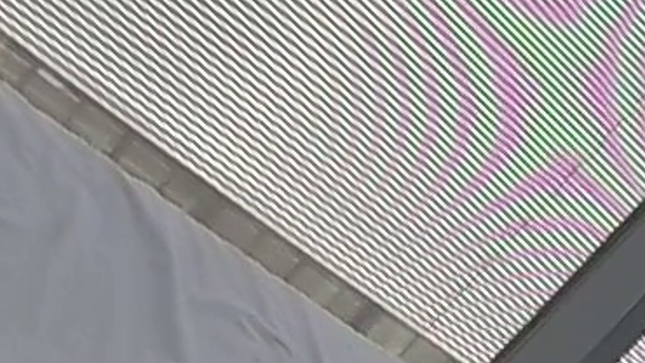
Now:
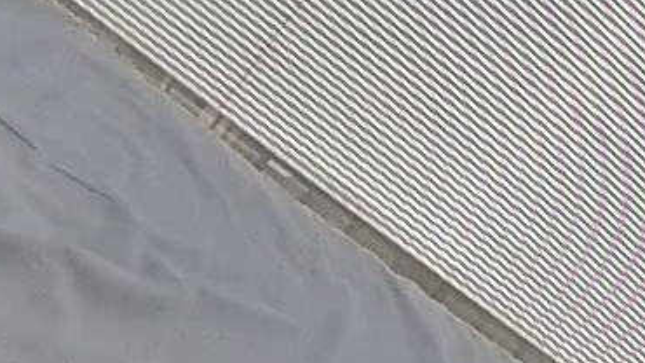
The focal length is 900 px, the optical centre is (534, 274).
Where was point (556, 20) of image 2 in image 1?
out of view
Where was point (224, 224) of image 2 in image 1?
out of view
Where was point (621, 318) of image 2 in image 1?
[369, 208]
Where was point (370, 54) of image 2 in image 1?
out of view
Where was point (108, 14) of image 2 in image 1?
out of view
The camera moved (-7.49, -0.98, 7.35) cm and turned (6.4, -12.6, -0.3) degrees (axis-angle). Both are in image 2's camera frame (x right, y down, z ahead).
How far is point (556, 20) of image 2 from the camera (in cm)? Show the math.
Same point in image 1: out of view, so can't triangulate
Depth ≈ 112.9 cm
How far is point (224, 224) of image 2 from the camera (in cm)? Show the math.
Same point in image 1: out of view, so can't triangulate
Depth ≈ 79.6 cm
